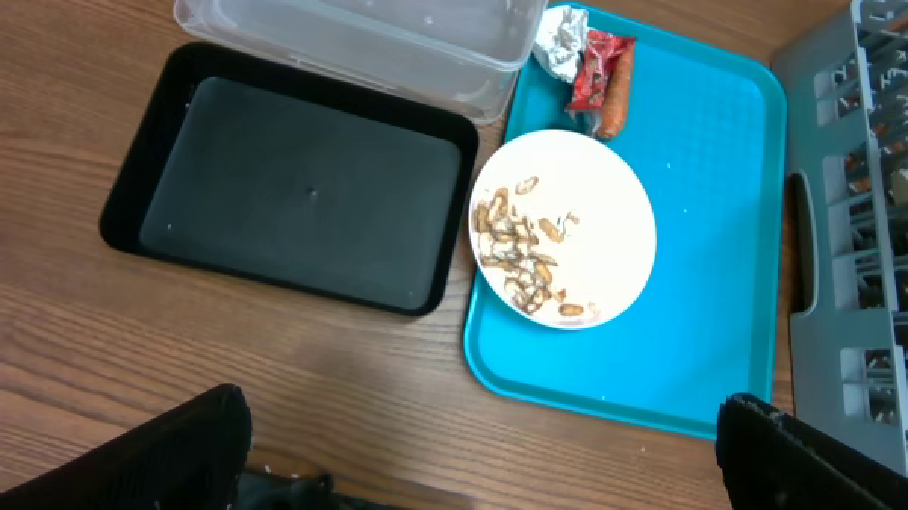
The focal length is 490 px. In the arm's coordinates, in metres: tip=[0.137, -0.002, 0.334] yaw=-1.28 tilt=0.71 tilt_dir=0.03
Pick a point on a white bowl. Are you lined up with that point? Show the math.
White bowl: pixel (590, 186)
Spot straight below the gripper: (398, 365)
Offset right in the image ≈ 0.175 m
Offset up in the image ≈ 0.169 m
Image right, in the arm's axes = (cos(yaw), sin(yaw)) = (cos(-1.28), sin(-1.28)) = (0.287, -0.958)
Image up, in the arm's axes = (-sin(yaw), cos(yaw)) = (0.958, 0.287)
Move = offset right × image right + offset up × image up = 0.175 × (0.287, -0.958) + 0.169 × (0.958, 0.287) = (0.212, -0.119) m
New position = tip + move = (0.137, -0.002) + (0.212, -0.119) = (0.349, -0.121) m
Distance to move = √(0.212² + (-0.119)²) = 0.243 m
Lined up (within 0.02 m)? 0.243 ≥ 0.02, so no
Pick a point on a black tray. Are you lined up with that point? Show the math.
Black tray: pixel (294, 177)
Spot straight below the gripper: (398, 365)
Offset right in the image ≈ -0.100 m
Offset up in the image ≈ 0.164 m
Image right, in the arm's axes = (cos(yaw), sin(yaw)) = (cos(-1.28), sin(-1.28)) = (0.287, -0.958)
Image up, in the arm's axes = (-sin(yaw), cos(yaw)) = (0.958, 0.287)
Move = offset right × image right + offset up × image up = -0.100 × (0.287, -0.958) + 0.164 × (0.958, 0.287) = (0.128, 0.143) m
New position = tip + move = (0.137, -0.002) + (0.128, 0.143) = (0.265, 0.141) m
Distance to move = √(0.128² + 0.143²) = 0.192 m
Lined up (within 0.02 m)? 0.192 ≥ 0.02, so no
